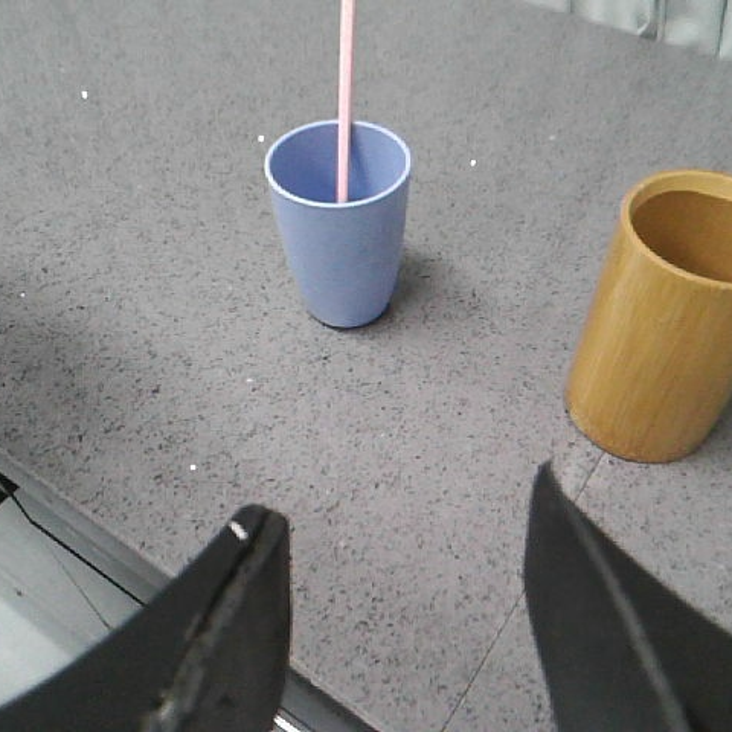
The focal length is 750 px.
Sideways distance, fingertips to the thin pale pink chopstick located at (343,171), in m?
0.031 metres to the left, approximately.
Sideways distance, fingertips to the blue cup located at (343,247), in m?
0.029 metres to the left, approximately.
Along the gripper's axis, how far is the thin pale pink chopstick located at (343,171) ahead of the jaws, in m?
0.338 metres forward.
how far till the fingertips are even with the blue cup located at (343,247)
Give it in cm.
About 29.4 centimetres, forward only.
